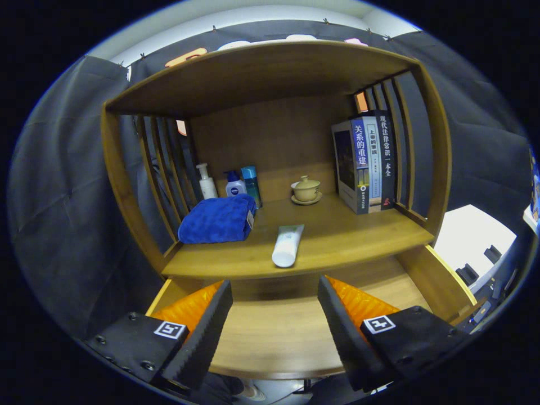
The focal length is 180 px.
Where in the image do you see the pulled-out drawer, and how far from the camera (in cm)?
[280, 332], 26.6 cm

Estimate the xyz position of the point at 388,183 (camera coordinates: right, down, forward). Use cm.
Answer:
(29.3, -5.9, 38.9)

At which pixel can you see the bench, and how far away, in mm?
[346,239], 341 mm

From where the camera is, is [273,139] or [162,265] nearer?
[162,265]

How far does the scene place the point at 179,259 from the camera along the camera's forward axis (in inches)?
14.07

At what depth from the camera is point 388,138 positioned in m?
0.346

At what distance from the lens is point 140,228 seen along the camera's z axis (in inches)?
11.23

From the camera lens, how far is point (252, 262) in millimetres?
324

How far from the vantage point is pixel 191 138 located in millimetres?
530

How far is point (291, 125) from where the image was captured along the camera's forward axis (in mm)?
509

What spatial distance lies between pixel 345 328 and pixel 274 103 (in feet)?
1.903

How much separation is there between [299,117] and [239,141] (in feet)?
0.664

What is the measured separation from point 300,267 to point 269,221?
0.204m

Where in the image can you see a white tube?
(288, 246)

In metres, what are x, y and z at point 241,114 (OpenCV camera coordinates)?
(-0.086, -0.307, 0.496)

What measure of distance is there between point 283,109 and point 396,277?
59.1cm

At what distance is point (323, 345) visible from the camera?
0.222 m

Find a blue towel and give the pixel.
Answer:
[217, 220]

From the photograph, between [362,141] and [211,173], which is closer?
[362,141]

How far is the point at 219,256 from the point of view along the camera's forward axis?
356mm
